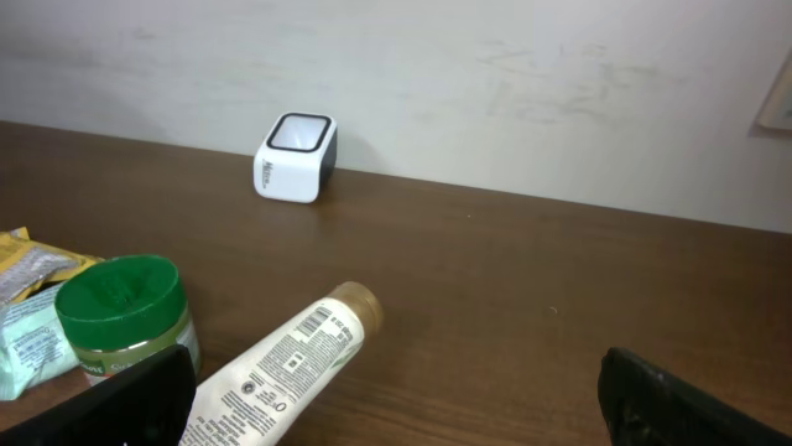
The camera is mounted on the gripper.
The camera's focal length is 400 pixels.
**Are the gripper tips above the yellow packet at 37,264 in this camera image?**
No.

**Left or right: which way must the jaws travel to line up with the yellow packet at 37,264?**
Left.

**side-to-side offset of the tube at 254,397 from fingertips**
0.083 metres to the left.

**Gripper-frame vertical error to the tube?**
0.123 metres down.

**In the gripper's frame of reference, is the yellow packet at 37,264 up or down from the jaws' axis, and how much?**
0.111 metres down.

